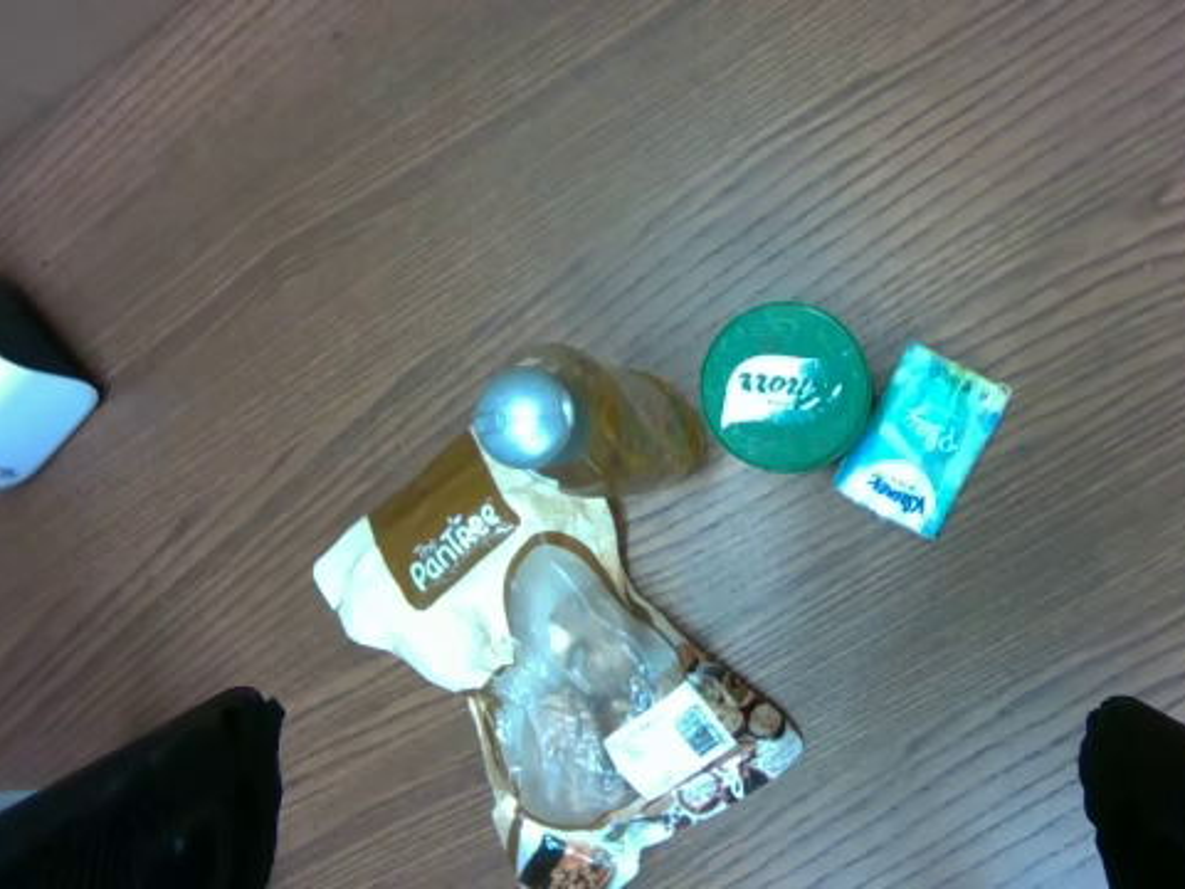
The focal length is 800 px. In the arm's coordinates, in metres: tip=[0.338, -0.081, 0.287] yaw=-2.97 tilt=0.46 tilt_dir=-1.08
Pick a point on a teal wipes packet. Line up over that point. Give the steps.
Teal wipes packet: pixel (909, 465)
Spot straight below the gripper: (800, 517)
Offset right in the image ≈ 0.049 m
Offset up in the image ≈ 0.026 m
Image right, in the arm's axes = (cos(yaw), sin(yaw)) = (cos(-2.97), sin(-2.97)) = (-0.985, -0.171)
Image up, in the arm's axes = (-sin(yaw), cos(yaw)) = (0.171, -0.985)
Move = offset right × image right + offset up × image up = 0.049 × (-0.985, -0.171) + 0.026 × (0.171, -0.985) = (-0.044, -0.034) m
Target = tip + move = (0.338, -0.081) + (-0.044, -0.034) = (0.294, -0.115) m
Length of the move = √((-0.044)² + (-0.034)²) = 0.056 m
Lined up to begin with (within 0.02 m)? 0.056 ≥ 0.02, so no
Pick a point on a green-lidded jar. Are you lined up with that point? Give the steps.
Green-lidded jar: pixel (788, 383)
Spot straight below the gripper: (800, 517)
Offset right in the image ≈ 0.000 m
Offset up in the image ≈ 0.058 m
Image right, in the arm's axes = (cos(yaw), sin(yaw)) = (cos(-2.97), sin(-2.97)) = (-0.985, -0.171)
Image up, in the arm's axes = (-sin(yaw), cos(yaw)) = (0.171, -0.985)
Move = offset right × image right + offset up × image up = 0.000 × (-0.985, -0.171) + 0.058 × (0.171, -0.985) = (0.010, -0.057) m
Target = tip + move = (0.338, -0.081) + (0.010, -0.057) = (0.348, -0.138) m
Length of the move = √(0.010² + (-0.057)²) = 0.058 m
Lined up (within 0.02 m)? 0.058 ≥ 0.02, so no
